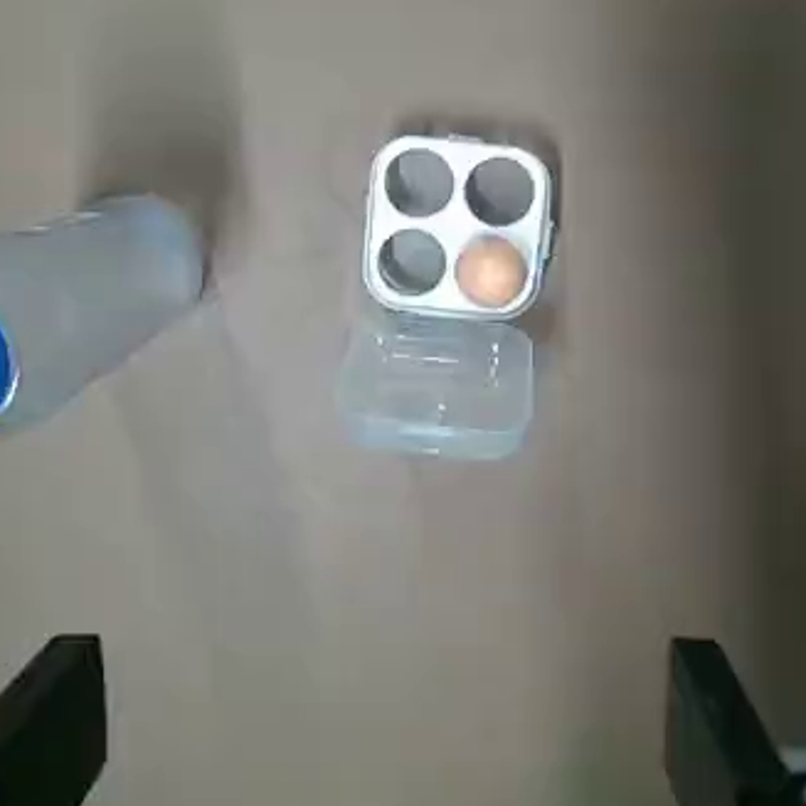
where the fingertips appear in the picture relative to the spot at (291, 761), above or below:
above
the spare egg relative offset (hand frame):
right: 3.1 centimetres / up: 4.3 centimetres / forward: 40.1 centimetres
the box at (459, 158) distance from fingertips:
42.5 centimetres
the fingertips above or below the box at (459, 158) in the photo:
below
